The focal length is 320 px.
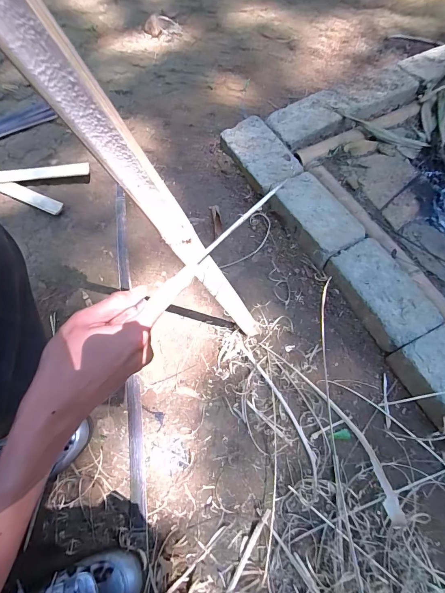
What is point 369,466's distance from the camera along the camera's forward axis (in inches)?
20.75

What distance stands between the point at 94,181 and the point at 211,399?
2.013ft

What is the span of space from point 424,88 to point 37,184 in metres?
1.02

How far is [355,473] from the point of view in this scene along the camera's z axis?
52.6cm

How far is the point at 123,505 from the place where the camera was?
0.51 meters

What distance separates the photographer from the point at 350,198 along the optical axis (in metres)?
0.72

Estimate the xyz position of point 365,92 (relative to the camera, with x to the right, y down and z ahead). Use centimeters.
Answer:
(36.9, -52.7, 84.9)

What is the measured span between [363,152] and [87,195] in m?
0.68

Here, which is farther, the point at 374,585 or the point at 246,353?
the point at 246,353

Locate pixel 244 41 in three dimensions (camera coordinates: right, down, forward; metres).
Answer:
(0.074, -0.863, 1.113)

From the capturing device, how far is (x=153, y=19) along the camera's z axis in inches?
44.26

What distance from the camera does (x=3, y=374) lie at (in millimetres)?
377

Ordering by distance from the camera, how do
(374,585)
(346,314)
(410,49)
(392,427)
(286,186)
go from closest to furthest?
(374,585)
(392,427)
(346,314)
(286,186)
(410,49)

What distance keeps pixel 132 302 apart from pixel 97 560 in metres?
0.41

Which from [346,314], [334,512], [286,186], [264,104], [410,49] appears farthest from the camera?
[410,49]

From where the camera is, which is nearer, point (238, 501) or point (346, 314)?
point (238, 501)

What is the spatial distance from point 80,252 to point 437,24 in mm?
1408

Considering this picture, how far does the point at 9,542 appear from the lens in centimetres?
23.1

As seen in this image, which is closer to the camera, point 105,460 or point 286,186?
point 105,460

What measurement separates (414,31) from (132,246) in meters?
1.21

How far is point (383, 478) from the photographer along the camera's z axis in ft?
1.64

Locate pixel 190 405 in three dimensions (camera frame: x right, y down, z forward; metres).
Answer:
(-0.060, 0.201, 0.580)

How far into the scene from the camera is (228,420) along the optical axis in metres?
0.56
